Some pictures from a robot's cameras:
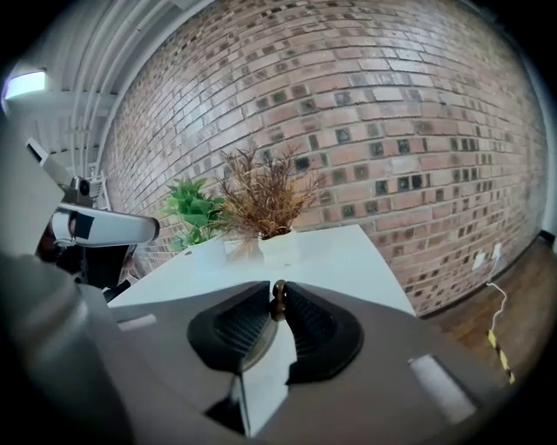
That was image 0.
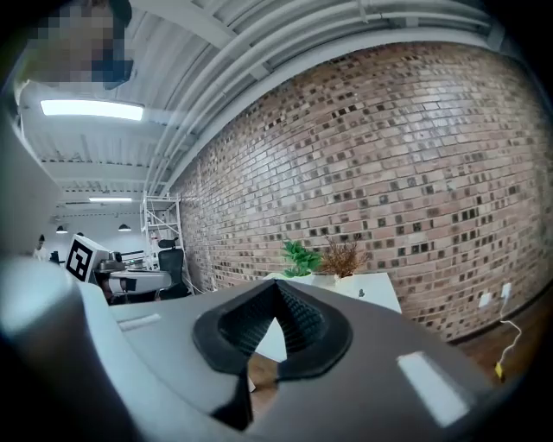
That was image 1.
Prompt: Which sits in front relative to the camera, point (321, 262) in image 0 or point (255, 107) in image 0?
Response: Point (321, 262) in image 0 sits closer.

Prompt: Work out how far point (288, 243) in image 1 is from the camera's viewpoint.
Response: 28.0 in.

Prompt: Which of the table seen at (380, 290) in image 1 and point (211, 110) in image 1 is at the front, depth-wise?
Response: The table seen at (380, 290) in image 1 is closer to the camera.

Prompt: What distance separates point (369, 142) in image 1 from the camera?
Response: I'd say 23.0 in.

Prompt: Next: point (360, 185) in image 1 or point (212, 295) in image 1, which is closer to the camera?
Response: Point (212, 295) in image 1, by the look of it.

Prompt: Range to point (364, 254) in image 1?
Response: I'd estimate 25.3 in.

